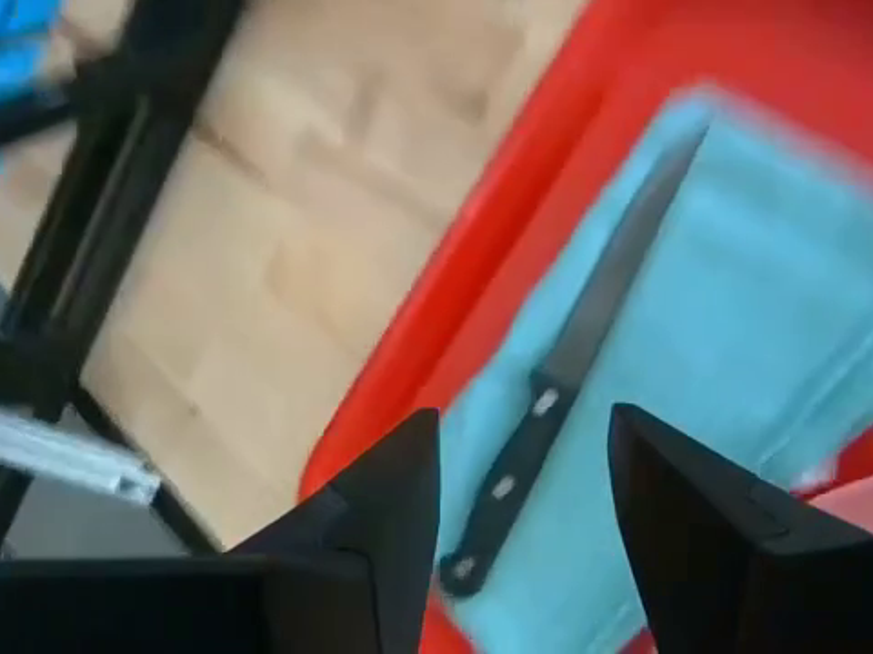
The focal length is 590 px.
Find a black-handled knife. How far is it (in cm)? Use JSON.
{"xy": [561, 371], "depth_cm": 23.6}
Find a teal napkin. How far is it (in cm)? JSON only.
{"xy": [821, 289], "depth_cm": 19.8}
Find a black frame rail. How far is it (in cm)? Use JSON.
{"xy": [130, 97], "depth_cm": 33.7}
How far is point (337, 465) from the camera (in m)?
0.270
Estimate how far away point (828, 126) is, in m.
0.204
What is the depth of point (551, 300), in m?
0.239
